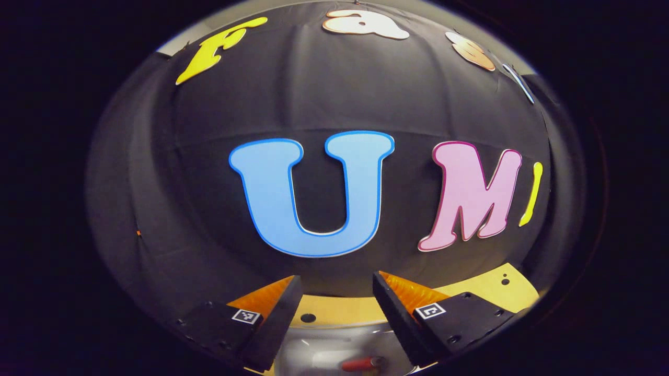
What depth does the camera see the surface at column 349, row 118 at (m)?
0.288
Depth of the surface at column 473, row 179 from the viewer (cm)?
30.4
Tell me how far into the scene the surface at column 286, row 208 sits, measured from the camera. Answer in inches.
13.2
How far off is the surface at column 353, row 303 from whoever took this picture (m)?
0.501
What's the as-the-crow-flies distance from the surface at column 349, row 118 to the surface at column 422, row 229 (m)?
0.332
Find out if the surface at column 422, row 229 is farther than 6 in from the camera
Yes
